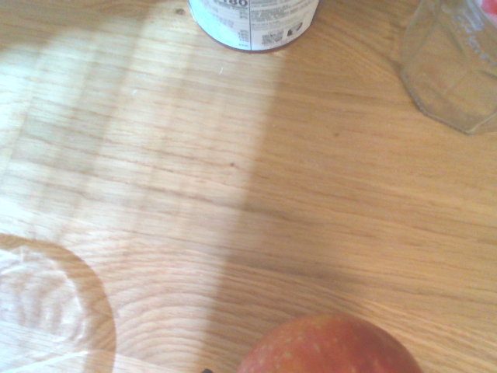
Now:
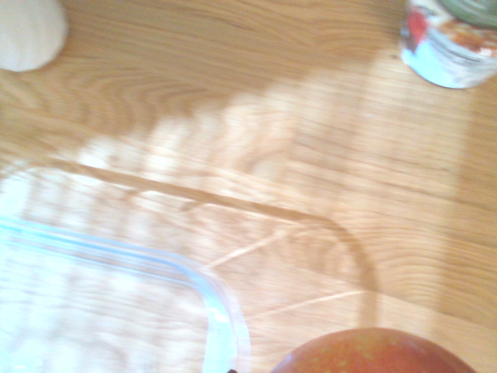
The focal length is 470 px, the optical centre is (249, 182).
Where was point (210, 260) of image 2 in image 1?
out of view
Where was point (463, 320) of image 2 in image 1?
out of view
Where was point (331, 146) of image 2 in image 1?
[73, 139]
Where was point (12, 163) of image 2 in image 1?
out of view
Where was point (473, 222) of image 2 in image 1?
[267, 238]
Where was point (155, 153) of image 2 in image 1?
out of view
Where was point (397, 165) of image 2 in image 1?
[164, 162]
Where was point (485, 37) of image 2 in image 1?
out of view
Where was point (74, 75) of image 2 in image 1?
out of view
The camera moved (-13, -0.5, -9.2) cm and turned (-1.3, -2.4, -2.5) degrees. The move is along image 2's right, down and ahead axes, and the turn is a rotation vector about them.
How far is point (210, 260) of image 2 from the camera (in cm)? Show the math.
Match in image 1: out of view, so can't triangulate
Depth ≈ 31.3 cm
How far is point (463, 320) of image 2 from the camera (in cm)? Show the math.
Match in image 1: out of view, so can't triangulate
Depth ≈ 30.3 cm
